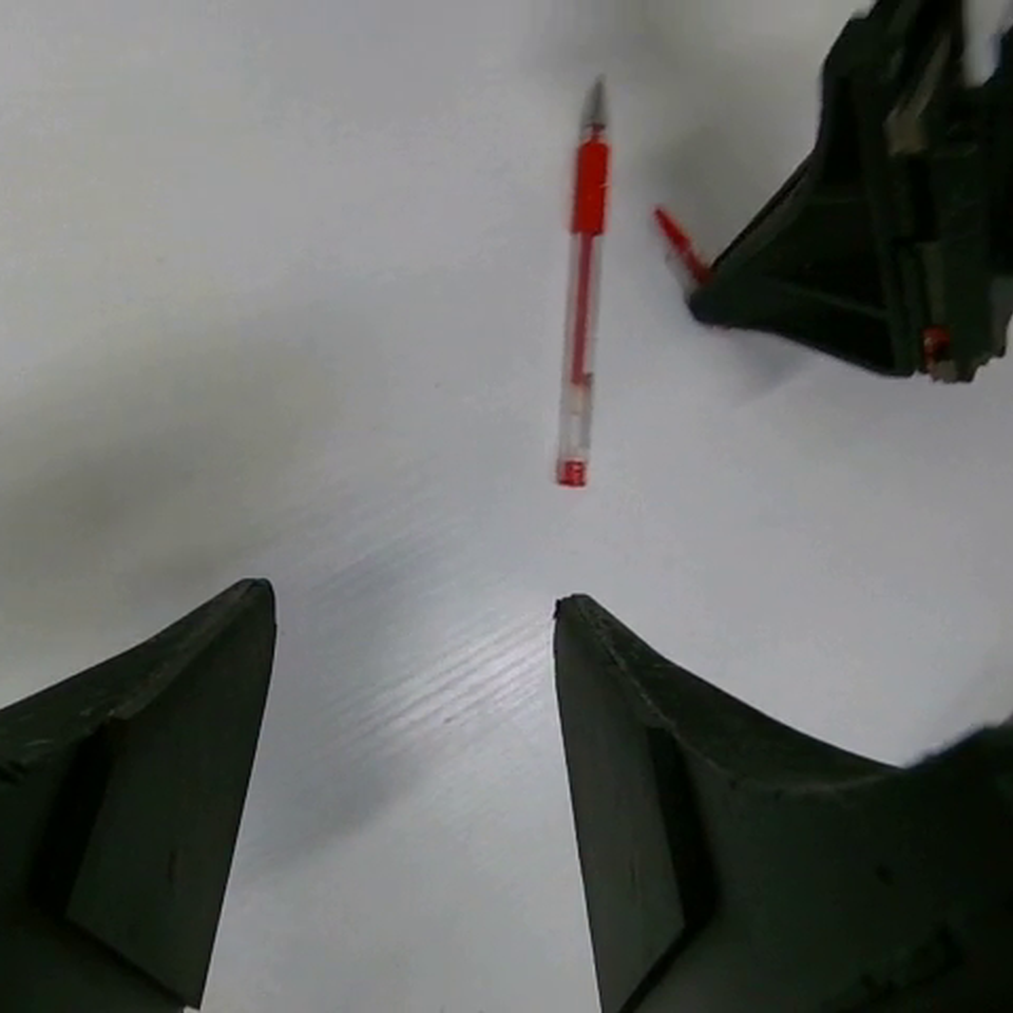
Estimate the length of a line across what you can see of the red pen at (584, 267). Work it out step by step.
True size: about 13.8 cm
Edge pixels: (570, 486), (597, 80)
Size in pixels = sqrt((597 - 570)^2 + (486 - 80)^2) = 407 px
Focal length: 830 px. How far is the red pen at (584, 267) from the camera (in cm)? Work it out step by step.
Distance from the camera = focal length * true size / size in pixels = 830 * 13.8 / 407 = 28.1 cm
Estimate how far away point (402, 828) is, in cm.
24.0
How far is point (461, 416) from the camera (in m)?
0.252
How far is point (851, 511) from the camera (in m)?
0.343
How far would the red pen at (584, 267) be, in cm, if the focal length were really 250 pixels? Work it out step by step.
Distance from the camera = focal length * true size / size in pixels = 250 * 13.8 / 407 = 8.5 cm
